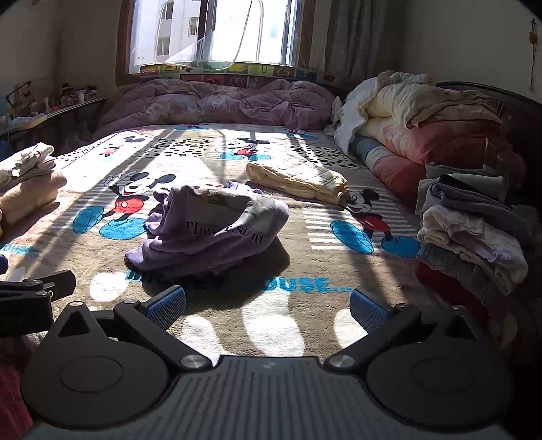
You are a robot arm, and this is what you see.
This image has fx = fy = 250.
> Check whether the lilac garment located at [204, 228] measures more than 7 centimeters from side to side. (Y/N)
Y
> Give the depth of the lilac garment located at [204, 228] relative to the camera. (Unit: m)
0.385 meters
